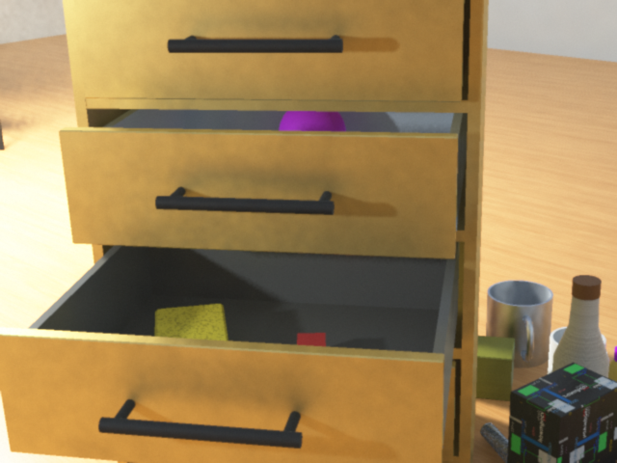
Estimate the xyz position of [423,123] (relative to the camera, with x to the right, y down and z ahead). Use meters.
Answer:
(0.124, -0.116, 1.030)

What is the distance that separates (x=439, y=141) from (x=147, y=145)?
9.32 inches

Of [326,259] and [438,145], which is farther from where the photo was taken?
[326,259]

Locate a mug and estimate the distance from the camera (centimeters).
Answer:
[522, 318], 129.8 centimeters

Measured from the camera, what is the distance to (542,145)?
239.0 cm

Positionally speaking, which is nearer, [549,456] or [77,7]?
[77,7]

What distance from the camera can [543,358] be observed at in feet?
4.362

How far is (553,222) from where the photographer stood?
1.865 m

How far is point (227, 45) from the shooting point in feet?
2.509

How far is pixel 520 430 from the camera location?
0.951 m

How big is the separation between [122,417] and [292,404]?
12.0 cm

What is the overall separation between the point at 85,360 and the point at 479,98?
37.6 centimetres

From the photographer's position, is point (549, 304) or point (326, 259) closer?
point (326, 259)

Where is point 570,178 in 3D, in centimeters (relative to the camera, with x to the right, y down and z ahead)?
(58.0, -11.6, 212.3)

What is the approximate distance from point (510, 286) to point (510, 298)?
0.018m

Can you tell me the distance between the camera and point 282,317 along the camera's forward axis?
93.6 cm

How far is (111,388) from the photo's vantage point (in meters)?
0.693

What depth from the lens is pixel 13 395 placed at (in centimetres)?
71.2
